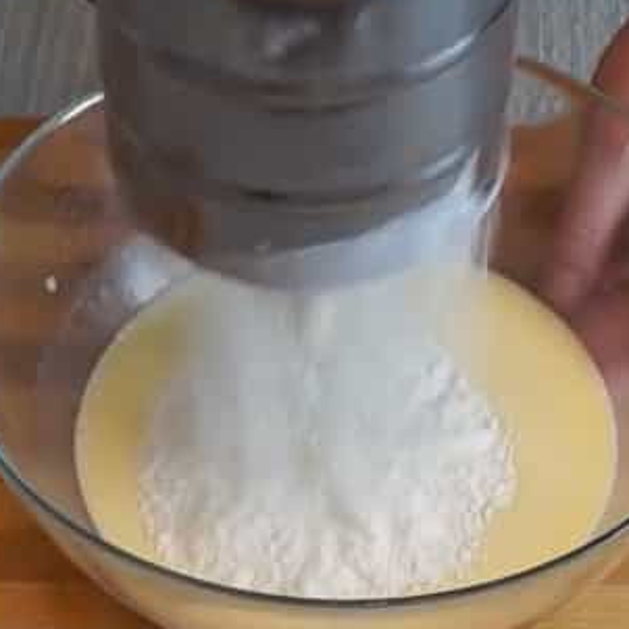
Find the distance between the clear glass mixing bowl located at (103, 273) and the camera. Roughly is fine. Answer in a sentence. The clear glass mixing bowl located at (103, 273) sits about 846 mm away.
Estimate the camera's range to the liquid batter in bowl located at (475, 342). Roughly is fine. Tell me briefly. Somewhere near 827 mm.
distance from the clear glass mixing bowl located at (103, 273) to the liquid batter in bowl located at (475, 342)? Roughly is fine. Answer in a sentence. It's about 114 mm.
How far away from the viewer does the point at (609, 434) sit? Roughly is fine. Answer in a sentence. The depth is 805 mm.
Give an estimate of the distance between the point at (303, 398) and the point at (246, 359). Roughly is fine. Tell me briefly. About 23 mm, straight-line.
